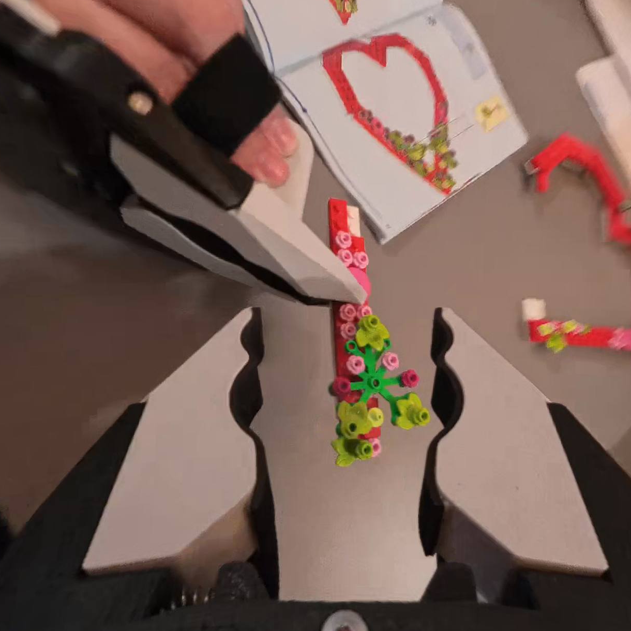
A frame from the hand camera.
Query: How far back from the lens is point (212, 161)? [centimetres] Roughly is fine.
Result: about 13 cm
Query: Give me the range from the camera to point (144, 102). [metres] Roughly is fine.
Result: about 0.13 m
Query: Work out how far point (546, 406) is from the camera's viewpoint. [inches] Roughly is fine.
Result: about 3 in
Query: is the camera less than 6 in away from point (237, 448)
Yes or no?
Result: yes
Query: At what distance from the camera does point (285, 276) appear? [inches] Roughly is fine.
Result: about 6 in
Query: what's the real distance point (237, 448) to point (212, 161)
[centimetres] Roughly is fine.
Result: about 9 cm
